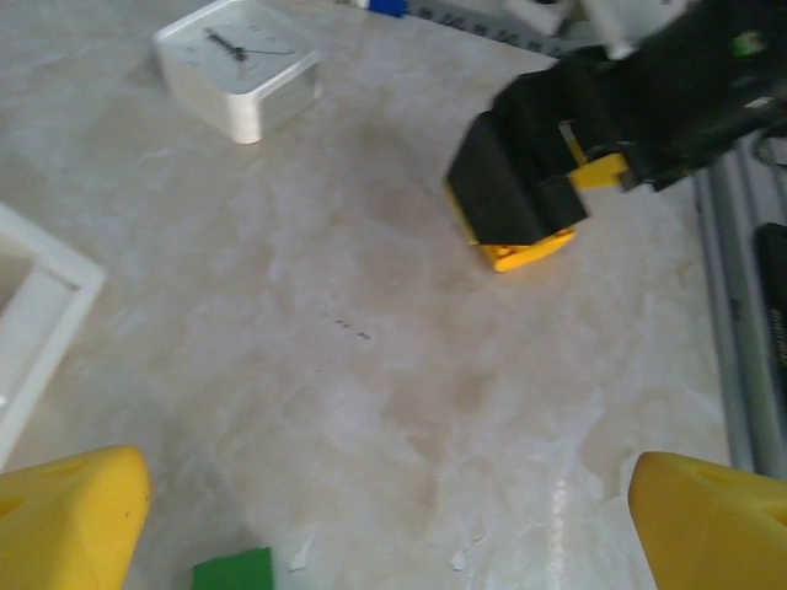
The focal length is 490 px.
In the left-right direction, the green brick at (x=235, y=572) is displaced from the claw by 6.1 centimetres left.
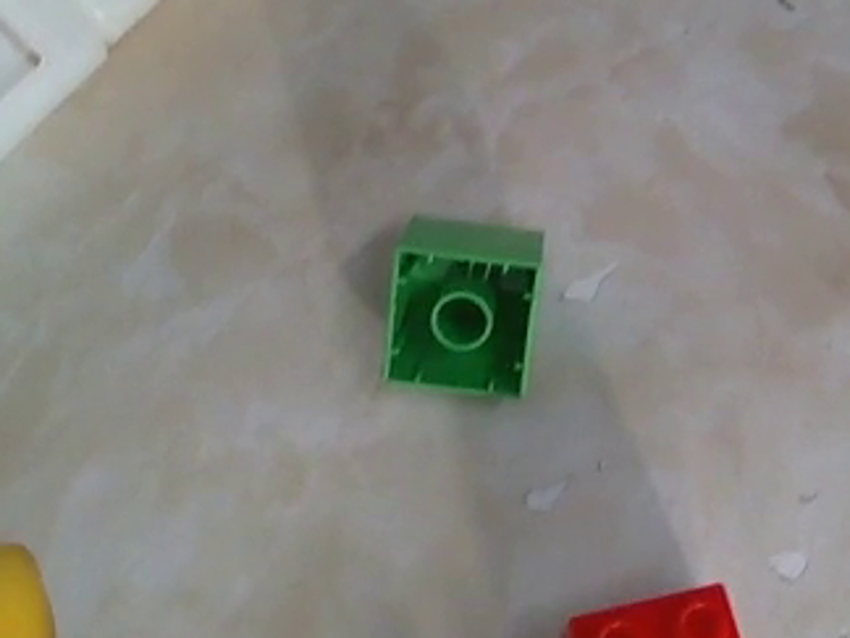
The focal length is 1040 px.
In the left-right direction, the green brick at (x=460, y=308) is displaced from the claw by 2.2 centimetres left.
